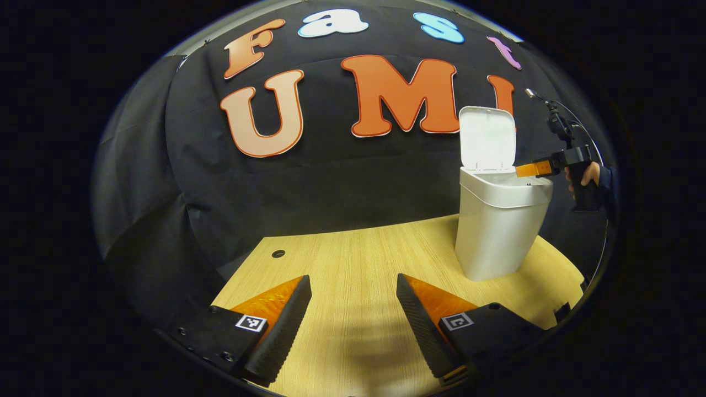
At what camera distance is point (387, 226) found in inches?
26.32

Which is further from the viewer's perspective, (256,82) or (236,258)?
(236,258)

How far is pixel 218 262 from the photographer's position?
0.523 meters

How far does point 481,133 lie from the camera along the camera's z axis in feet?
1.107

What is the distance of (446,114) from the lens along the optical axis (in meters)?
0.425

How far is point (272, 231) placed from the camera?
642 millimetres

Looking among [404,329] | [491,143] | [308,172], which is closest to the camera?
[404,329]

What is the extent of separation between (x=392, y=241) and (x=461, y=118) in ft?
1.591

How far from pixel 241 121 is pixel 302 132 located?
0.208 metres

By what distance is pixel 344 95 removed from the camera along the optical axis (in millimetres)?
398

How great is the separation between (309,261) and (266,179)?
33.6 centimetres

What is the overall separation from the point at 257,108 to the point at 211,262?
0.653 meters

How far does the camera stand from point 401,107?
0.421m

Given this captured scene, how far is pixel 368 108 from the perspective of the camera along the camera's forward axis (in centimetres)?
42.1

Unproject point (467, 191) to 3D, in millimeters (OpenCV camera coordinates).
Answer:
(278, -30, 363)

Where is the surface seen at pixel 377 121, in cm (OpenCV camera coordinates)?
(6.9, -25.7, 44.3)

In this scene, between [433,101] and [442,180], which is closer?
[433,101]

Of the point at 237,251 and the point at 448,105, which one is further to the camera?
the point at 237,251

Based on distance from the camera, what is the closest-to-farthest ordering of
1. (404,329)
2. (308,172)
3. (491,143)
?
(404,329) < (491,143) < (308,172)

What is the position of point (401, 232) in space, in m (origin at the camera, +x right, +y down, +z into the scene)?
(0.181, 0.127, 0.626)

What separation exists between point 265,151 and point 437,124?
1.734ft

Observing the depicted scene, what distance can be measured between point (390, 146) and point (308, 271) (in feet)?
1.613

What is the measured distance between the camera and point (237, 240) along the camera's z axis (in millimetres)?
588
